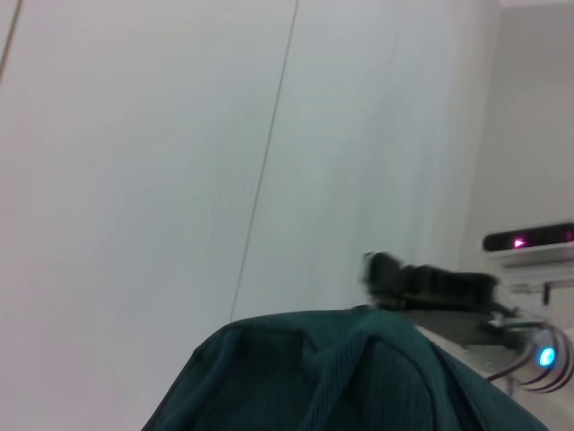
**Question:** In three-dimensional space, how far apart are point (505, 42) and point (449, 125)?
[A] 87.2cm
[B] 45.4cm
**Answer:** B

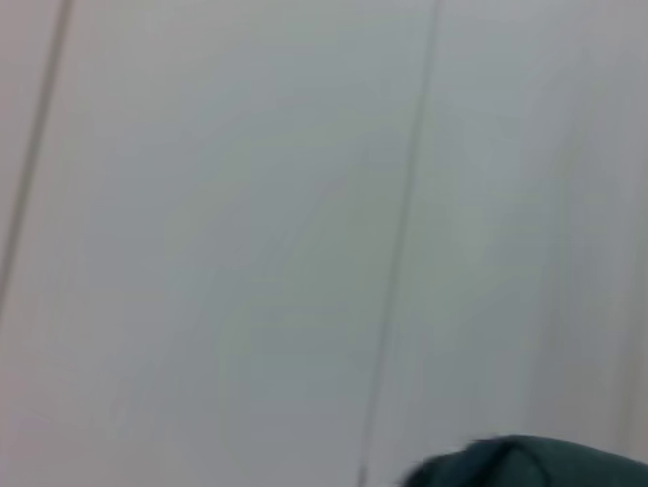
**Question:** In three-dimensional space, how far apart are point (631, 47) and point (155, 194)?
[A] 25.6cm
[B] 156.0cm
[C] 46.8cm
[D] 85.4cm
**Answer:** D

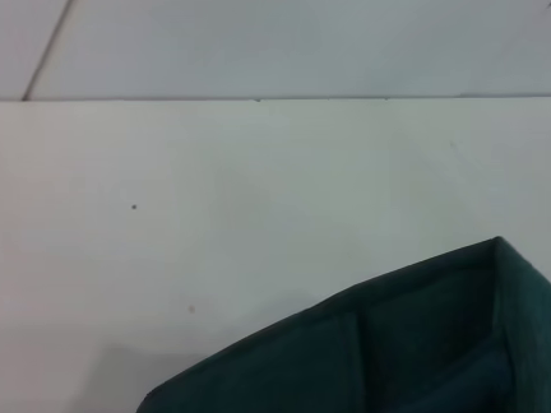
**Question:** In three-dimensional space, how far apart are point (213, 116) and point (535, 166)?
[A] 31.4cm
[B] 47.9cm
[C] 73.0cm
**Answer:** A

